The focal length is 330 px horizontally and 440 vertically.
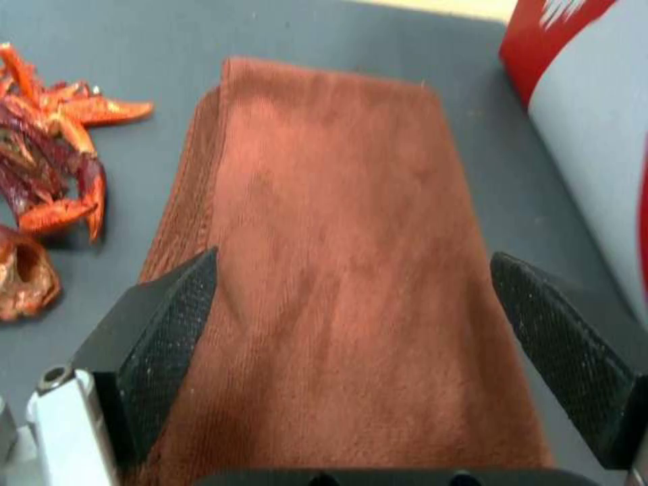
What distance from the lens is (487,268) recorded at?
5.79 inches

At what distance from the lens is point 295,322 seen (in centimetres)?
12.9

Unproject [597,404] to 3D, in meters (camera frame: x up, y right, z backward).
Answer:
(-0.028, 0.063, -0.076)

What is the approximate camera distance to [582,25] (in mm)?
164

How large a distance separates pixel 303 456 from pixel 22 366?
0.104 metres

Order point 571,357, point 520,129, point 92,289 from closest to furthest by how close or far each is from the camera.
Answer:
point 571,357
point 92,289
point 520,129

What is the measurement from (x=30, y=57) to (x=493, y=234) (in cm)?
31.9

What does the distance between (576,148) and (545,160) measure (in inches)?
1.25

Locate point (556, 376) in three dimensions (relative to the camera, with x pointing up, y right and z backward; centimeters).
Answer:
(-2.7, 6.3, -9.0)

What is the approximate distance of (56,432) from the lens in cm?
6.0

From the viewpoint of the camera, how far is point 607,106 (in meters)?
0.145

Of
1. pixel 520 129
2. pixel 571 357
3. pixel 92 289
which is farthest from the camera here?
pixel 520 129

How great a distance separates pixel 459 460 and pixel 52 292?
0.527ft

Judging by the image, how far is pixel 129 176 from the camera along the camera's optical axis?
0.173 m

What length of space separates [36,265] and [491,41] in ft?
1.099

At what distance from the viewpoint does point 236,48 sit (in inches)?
10.02

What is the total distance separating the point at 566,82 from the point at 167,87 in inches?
9.44

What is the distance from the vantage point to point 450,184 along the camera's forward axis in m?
0.173

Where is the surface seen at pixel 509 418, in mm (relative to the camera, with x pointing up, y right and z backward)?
(-45, 64, -114)

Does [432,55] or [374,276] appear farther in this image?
[432,55]

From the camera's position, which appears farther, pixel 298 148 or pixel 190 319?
pixel 298 148

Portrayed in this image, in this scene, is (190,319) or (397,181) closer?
(190,319)

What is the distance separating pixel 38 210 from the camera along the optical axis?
0.472 ft
